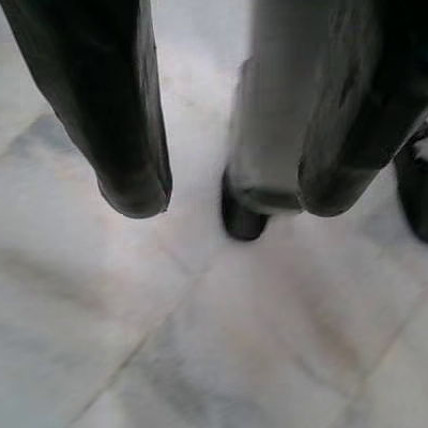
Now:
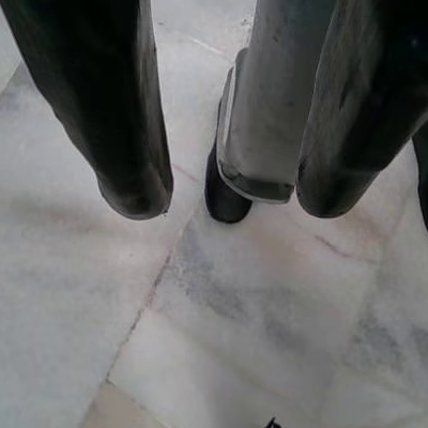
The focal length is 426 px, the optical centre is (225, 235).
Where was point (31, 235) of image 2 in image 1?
[9, 289]
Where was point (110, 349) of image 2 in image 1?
[59, 424]
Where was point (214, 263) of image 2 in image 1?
[185, 360]
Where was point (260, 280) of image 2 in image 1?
[227, 388]
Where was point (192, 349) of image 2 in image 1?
out of view
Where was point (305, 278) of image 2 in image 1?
[273, 396]
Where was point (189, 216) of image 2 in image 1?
[172, 307]
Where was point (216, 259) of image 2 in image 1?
[189, 356]
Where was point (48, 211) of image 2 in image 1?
[32, 268]
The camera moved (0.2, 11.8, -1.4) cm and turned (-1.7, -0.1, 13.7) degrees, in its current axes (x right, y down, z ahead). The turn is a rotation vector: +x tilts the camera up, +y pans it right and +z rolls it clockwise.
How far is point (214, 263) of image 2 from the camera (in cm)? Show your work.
Same point in image 1: (185, 360)
Lens distortion: small
Without the rotation = (185, 360) rotated by (1.7, 0.1, -13.7) degrees = (215, 352)
Parallax in y = 352 - 263 = 89 px
Pixels from centre = 352 - 235 = 117 px
Depth = (focal length * move down - pixels from centre * move ahead) / parallax = (426 * 11.8 - 117 * (-1.4)) / 89 = (5026.8 - (-163.8)) / 89 = 5190.6 / 89 = 58.3 cm
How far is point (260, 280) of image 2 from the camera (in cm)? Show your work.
Same point in image 1: (227, 388)
Lens distortion: small
Without the rotation = (227, 388) rotated by (1.7, 0.1, -13.7) degrees = (262, 369)
Parallax in y = 369 - 280 = 89 px
Pixels from centre = 369 - 235 = 134 px
Depth = (focal length * move down - pixels from centre * move ahead) / parallax = (426 * 11.8 - 134 * (-1.4)) / 89 = (5026.8 - (-187.6)) / 89 = 5214.4 / 89 = 58.6 cm
